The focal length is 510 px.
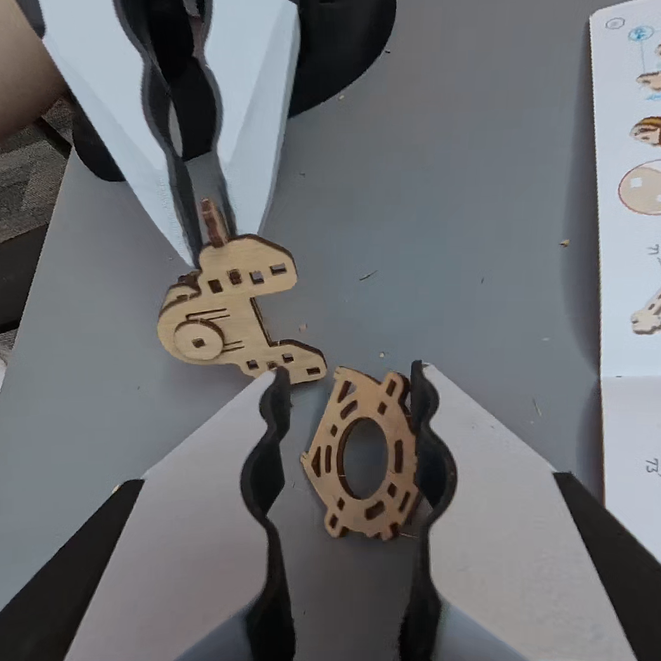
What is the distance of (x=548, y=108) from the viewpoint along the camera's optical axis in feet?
0.671

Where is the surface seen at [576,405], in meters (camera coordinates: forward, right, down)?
(0.148, 0.074, 0.024)

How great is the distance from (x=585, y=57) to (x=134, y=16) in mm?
159

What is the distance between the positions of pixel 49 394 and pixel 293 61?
183mm

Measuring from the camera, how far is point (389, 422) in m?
0.151

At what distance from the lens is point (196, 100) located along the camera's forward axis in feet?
0.893

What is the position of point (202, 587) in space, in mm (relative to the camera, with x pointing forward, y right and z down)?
(69, -18, 38)

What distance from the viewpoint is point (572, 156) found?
19.0 centimetres

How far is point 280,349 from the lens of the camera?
0.547ft

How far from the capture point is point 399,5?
10.64 inches

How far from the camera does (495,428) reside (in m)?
0.103

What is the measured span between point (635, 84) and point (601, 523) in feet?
0.556

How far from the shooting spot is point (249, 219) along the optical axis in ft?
0.486

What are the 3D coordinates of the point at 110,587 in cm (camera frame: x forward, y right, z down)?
(6.9, -3.1, 3.8)

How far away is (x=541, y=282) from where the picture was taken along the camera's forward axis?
17.2cm
